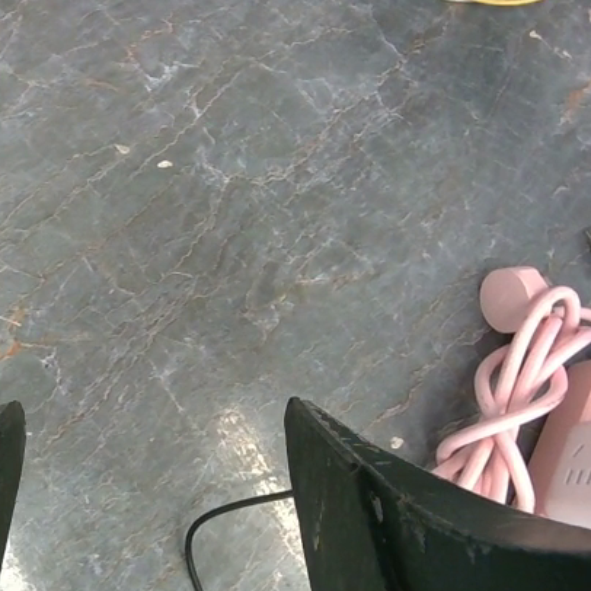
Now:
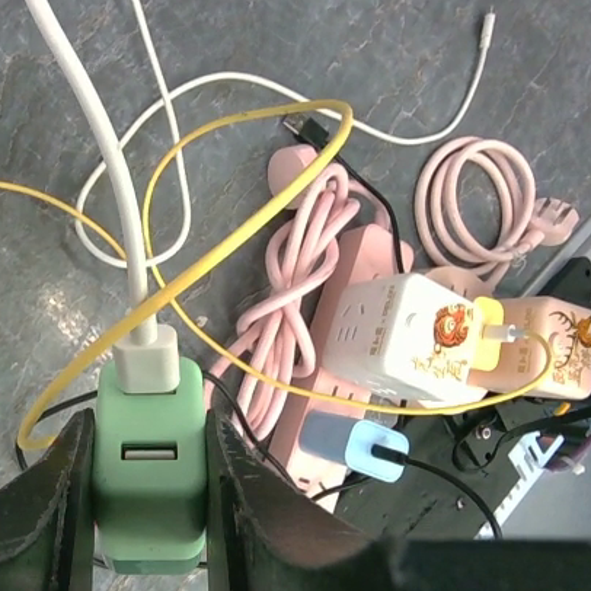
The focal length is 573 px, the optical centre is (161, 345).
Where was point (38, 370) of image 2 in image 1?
[219, 469]
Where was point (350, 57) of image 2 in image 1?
[580, 181]
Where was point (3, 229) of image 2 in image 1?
[203, 328]
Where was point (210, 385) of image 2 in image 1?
hidden
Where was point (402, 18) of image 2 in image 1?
out of view
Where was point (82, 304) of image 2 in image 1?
[271, 409]
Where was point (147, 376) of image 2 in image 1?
moved
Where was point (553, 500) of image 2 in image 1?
out of view
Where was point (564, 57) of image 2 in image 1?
out of view
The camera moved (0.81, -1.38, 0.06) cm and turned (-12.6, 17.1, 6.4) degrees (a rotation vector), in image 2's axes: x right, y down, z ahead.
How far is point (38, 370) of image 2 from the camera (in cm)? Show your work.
Same point in image 1: (219, 469)
Lens distortion: small
Without the rotation = (219, 469) rotated by (12.6, -17.1, -6.4) degrees = (53, 344)
Parallax in y = 344 - 370 = -26 px
Pixels from centre = 344 - 345 = -1 px
Depth = (focal length × move down - pixels from centre × move ahead) / parallax = (573 × (-1.38) - (-1) × 0.06) / (-26) = (-790.74 - (-0.06)) / (-26) = -790.68 / (-26) = 30.4 cm
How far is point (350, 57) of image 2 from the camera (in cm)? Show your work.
Same point in image 1: (580, 181)
Lens distortion: too large to triangulate
Estimated depth ≈ 38.1 cm
